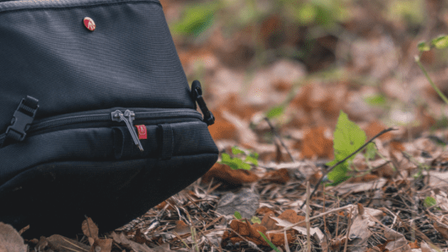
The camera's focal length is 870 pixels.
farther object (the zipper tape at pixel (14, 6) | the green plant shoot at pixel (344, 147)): The green plant shoot.
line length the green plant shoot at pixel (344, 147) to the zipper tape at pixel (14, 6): 41.1 centimeters.
